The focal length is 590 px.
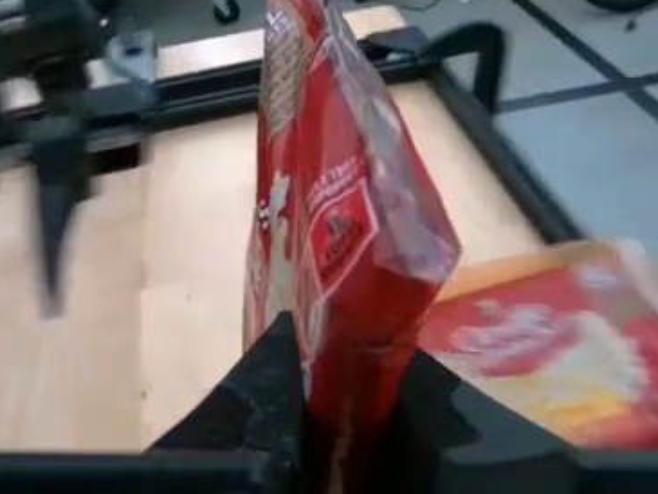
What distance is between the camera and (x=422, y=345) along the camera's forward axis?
331mm

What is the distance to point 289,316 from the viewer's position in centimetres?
9.9

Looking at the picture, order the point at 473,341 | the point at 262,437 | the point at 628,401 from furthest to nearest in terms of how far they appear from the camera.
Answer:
the point at 473,341
the point at 628,401
the point at 262,437

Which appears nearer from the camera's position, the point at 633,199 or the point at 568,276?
the point at 568,276

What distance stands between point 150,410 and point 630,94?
2.090m

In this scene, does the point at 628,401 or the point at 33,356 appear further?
the point at 33,356

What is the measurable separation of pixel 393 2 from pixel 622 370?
101.80 inches

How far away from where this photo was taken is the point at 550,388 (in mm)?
297

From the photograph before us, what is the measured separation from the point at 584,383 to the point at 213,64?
0.509 metres

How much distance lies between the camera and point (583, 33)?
2.325 meters

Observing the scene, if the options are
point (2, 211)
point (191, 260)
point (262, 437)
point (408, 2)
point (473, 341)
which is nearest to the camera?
point (262, 437)

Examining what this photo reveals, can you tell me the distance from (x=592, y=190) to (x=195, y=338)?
61.58 inches

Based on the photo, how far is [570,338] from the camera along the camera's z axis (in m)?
0.313

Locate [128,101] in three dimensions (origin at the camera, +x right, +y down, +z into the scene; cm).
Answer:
(-9.0, -6.5, 25.2)

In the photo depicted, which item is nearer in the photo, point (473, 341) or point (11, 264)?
point (473, 341)

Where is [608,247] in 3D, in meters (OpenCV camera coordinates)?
(0.157, 0.000, 0.351)

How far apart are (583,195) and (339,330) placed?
1.772 metres

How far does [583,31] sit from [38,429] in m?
2.481

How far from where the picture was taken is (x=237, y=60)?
2.115ft

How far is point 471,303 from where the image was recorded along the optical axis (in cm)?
34.1

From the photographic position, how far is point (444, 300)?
34.6 cm

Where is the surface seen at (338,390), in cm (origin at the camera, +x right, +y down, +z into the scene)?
(0.1, 1.8, 7.5)

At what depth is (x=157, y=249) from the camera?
458 mm
